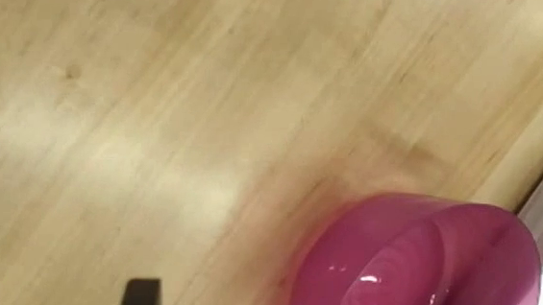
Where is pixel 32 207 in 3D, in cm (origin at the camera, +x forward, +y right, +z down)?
(24.7, -8.6, 2.0)

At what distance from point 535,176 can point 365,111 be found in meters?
0.120

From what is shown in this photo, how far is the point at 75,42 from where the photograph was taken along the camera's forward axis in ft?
0.775

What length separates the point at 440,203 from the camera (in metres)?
0.290

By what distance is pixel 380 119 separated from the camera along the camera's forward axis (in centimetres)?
31.0

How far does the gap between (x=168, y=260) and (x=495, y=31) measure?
175 millimetres

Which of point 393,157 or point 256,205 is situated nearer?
point 256,205

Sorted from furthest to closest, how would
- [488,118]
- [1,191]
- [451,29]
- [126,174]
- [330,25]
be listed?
[488,118] → [451,29] → [330,25] → [126,174] → [1,191]

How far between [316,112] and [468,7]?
8.1cm

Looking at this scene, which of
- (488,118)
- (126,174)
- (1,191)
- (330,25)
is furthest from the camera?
(488,118)

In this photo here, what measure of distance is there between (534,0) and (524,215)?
10.7 cm

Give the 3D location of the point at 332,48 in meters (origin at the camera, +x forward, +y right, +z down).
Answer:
(0.286, 0.023, -0.041)

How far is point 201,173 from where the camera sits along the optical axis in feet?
0.905

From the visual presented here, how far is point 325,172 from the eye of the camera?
306 mm

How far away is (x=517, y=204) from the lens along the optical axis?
37.2cm

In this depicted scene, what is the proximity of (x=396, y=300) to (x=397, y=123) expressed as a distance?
97mm

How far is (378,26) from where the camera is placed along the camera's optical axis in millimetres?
293

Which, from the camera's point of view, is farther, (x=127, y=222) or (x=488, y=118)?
(x=488, y=118)

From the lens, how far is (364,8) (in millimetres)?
288

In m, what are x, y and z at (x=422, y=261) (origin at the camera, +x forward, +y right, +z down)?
(0.352, 0.075, 0.055)

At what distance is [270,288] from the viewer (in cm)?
31.2

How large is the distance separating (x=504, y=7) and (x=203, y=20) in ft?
0.469

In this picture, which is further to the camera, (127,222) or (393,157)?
(393,157)
